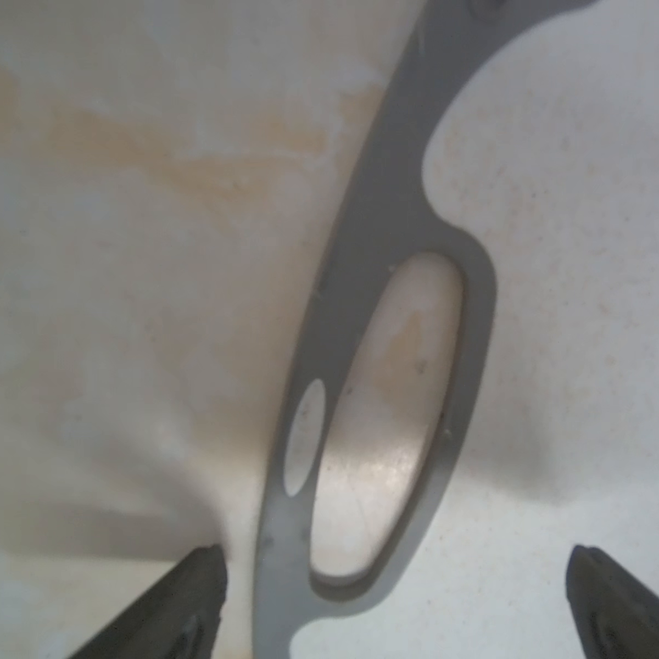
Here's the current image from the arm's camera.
The lateral and vertical move bringing the gripper in line with the cutting board at x=100, y=161 is 4.8 cm to the left and 8.5 cm up.
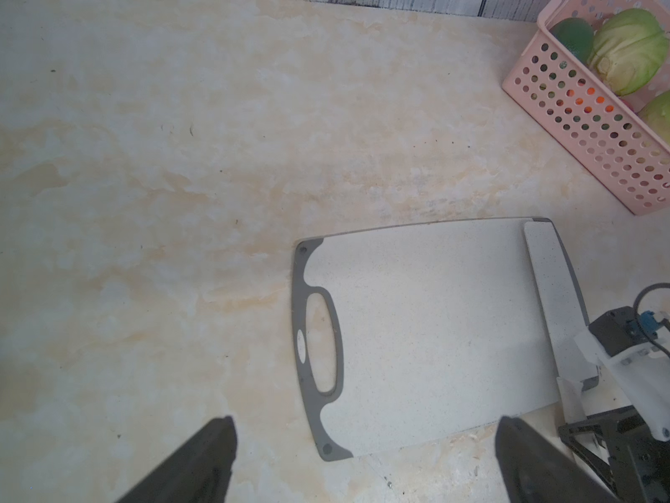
The lateral and vertical move bringing the gripper in line with the pink basket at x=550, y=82 is 24.7 cm to the right and 11.4 cm up.
